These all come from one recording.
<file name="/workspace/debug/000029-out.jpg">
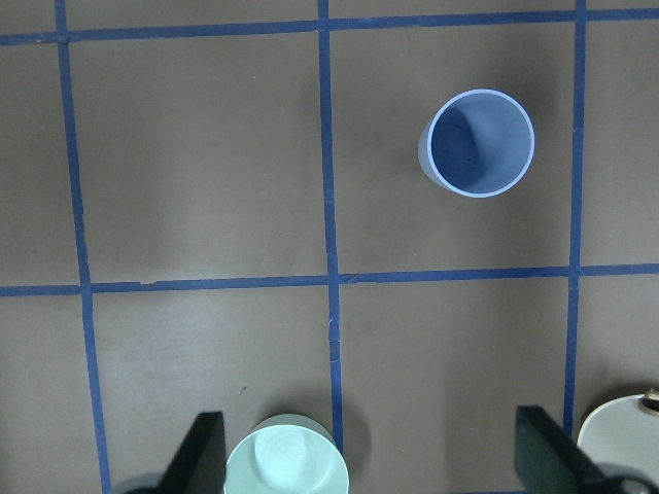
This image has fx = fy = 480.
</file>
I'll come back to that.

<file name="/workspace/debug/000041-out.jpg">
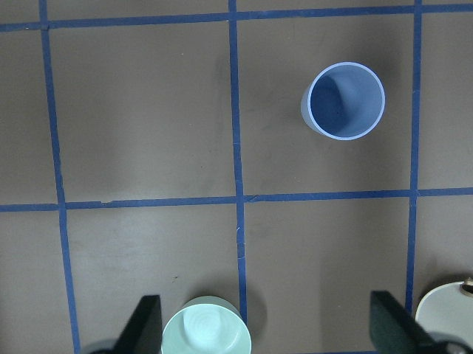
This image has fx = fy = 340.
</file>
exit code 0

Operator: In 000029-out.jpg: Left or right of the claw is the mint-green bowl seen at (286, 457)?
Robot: To line up with the mint-green bowl seen at (286, 457), the gripper must shift left.
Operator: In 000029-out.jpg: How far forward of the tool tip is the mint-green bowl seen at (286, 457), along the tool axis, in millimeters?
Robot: The axial distance from the jaws to the mint-green bowl seen at (286, 457) is 313 mm.
